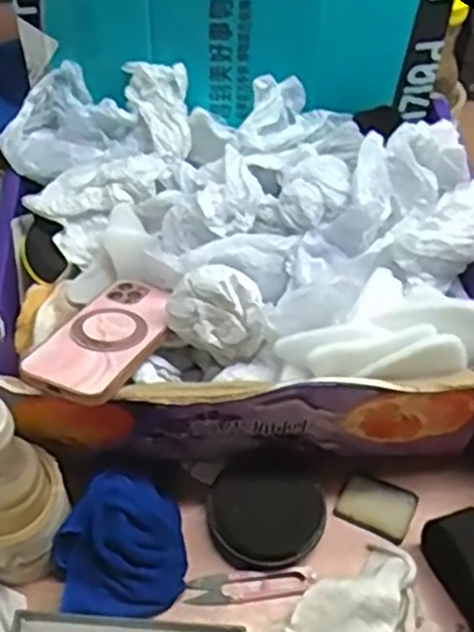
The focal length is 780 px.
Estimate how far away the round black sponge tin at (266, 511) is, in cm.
62.5
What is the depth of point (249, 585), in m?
0.610
